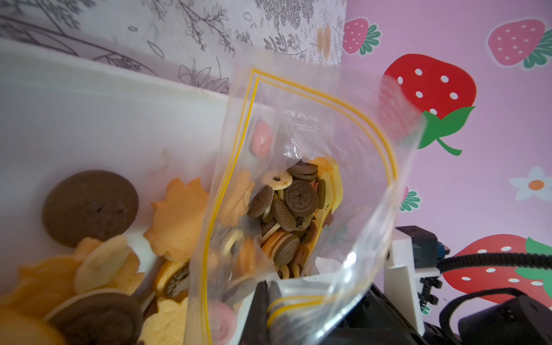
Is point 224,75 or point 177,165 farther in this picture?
point 224,75

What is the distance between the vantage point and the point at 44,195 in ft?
0.226

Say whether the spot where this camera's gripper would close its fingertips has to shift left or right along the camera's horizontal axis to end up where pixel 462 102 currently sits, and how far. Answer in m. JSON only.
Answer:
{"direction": "right", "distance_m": 0.393}

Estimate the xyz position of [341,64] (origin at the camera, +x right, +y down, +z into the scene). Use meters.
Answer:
(0.182, -0.270, 0.486)

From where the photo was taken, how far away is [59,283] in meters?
0.065

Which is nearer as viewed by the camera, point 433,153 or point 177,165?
point 177,165

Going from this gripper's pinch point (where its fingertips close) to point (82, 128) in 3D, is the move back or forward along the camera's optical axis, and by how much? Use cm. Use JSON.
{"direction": "back", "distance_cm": 1.9}

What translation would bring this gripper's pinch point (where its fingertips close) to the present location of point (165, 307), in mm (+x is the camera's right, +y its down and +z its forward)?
(-56, 14, 8)

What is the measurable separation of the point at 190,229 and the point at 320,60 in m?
0.313

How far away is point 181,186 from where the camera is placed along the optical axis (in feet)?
0.346

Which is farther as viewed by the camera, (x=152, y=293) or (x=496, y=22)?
(x=496, y=22)

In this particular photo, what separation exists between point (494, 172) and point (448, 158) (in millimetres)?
78

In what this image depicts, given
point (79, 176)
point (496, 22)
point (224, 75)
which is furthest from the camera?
point (496, 22)

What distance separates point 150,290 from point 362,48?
0.570 m

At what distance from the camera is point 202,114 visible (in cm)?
12.5

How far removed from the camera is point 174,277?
4.37 inches

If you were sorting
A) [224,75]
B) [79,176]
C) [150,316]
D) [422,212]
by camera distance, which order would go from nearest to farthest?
1. [79,176]
2. [150,316]
3. [224,75]
4. [422,212]

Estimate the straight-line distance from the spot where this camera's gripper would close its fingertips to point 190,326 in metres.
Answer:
0.060

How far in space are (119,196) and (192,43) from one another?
0.090m

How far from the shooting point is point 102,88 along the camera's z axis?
8.0cm

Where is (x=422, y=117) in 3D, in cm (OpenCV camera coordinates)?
(33.3, -12.5, 41.8)

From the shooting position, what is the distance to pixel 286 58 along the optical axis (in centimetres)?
20.9

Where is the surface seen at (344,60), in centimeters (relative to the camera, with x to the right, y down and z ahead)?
(18.8, -27.7, 48.2)

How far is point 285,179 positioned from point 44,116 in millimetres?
135

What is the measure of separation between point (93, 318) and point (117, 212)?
38mm

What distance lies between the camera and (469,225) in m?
0.432

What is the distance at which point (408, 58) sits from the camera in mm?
420
